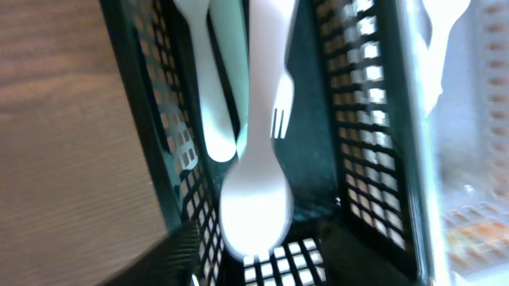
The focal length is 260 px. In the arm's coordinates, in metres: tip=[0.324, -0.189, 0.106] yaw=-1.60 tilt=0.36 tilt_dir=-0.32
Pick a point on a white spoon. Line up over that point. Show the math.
White spoon: at (216, 122)
Going straight down, the gripper lands at: (239, 171)
Offset right in the image ≈ -0.017 m
Offset up in the image ≈ 0.038 m
Image right, in the arm's axes = (cos(yaw), sin(yaw)) = (cos(-1.60), sin(-1.60)) = (-0.029, -1.000)
Image up, in the arm's axes = (-sin(yaw), cos(yaw)) = (1.000, -0.029)
Move = offset right × image right + offset up × image up = -0.017 × (-0.029, -1.000) + 0.038 × (1.000, -0.029) = (0.038, 0.016) m
New position = tip + move = (0.324, -0.189) + (0.038, 0.016) = (0.362, -0.173) m
Length of the move = √(0.038² + 0.016²) = 0.041 m
Already lined up (within 0.02 m)? 0.041 ≥ 0.02, so no
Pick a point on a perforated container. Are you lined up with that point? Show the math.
Perforated container: at (354, 243)
Going straight down, the gripper lands at: (239, 171)
Offset right in the image ≈ 0.026 m
Offset up in the image ≈ 0.008 m (as if seen from straight overhead; perspective puts the point's pixel below the landing spot)
Image right, in the arm's axes = (cos(yaw), sin(yaw)) = (cos(-1.60), sin(-1.60)) = (-0.029, -1.000)
Image up, in the arm's axes = (-sin(yaw), cos(yaw)) = (1.000, -0.029)
Move = offset right × image right + offset up × image up = 0.026 × (-0.029, -1.000) + 0.008 × (1.000, -0.029) = (0.007, -0.026) m
New position = tip + move = (0.324, -0.189) + (0.007, -0.026) = (0.331, -0.215) m
Length of the move = √(0.007² + (-0.026)²) = 0.027 m
Lined up (within 0.02 m)? 0.027 ≥ 0.02, so no
